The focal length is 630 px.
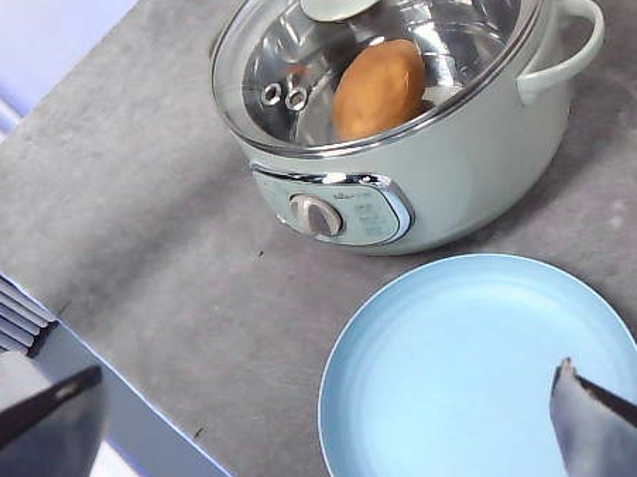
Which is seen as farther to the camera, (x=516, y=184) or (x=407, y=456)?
(x=516, y=184)

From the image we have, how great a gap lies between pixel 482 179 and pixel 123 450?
34.2 cm

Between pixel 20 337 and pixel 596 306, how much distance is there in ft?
5.231

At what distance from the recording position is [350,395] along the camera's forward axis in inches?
16.98

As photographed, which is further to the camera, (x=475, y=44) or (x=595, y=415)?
(x=475, y=44)

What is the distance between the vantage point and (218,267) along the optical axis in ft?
1.848

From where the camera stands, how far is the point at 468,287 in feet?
1.450

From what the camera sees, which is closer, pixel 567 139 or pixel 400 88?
pixel 400 88

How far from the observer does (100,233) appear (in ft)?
2.142

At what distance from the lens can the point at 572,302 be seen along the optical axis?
40.2 centimetres

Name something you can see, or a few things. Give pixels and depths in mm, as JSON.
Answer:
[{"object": "orange-brown oval potato", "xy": [380, 88], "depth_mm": 452}]

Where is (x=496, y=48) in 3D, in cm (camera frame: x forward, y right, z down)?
(49.3, 13.7, -14.6)

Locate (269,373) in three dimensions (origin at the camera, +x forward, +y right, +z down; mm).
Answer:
(481, -38, 103)

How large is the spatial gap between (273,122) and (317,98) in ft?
0.220

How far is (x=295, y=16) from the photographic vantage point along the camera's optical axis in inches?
20.47

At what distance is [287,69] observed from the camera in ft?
1.714

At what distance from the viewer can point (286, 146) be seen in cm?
41.7

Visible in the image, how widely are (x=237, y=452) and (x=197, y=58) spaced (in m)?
0.488
